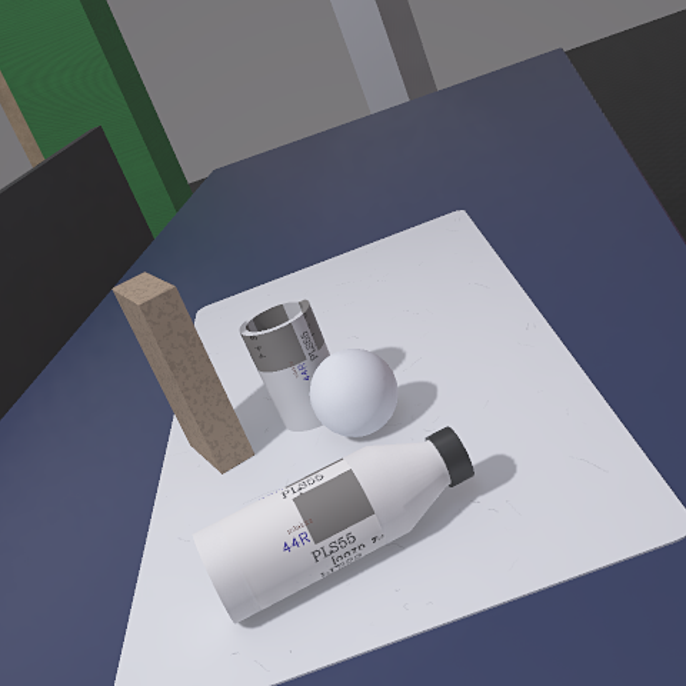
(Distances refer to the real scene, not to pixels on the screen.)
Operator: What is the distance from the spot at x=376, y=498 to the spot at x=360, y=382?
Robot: around 12.5 cm
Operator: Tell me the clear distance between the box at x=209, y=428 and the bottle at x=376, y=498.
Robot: around 13.3 cm
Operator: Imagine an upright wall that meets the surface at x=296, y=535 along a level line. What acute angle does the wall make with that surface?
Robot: around 31 degrees
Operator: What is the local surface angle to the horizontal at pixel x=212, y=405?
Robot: around 90 degrees
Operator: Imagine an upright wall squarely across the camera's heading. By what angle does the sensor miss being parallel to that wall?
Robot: around 21 degrees
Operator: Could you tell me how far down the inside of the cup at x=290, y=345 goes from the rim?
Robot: around 7.5 cm
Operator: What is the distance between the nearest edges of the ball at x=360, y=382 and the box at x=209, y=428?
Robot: around 5.5 cm
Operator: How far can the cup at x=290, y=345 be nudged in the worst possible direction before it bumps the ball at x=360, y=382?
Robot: around 1.1 cm
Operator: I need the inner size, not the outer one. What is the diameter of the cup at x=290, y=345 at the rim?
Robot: around 4.2 cm
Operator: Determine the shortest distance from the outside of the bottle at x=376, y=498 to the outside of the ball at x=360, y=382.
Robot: around 7.0 cm
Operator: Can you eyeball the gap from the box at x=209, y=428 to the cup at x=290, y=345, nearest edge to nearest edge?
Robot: around 2.8 cm
